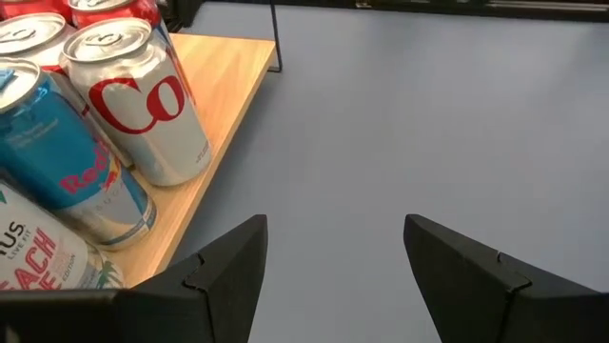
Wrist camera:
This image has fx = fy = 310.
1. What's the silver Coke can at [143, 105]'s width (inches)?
2.5 inches
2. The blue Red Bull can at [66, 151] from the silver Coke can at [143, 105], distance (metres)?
0.055 metres
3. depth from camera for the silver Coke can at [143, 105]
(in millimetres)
202 millimetres
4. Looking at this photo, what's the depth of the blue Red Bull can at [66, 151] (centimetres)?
16.6 centimetres
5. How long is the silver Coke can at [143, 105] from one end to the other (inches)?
5.1 inches
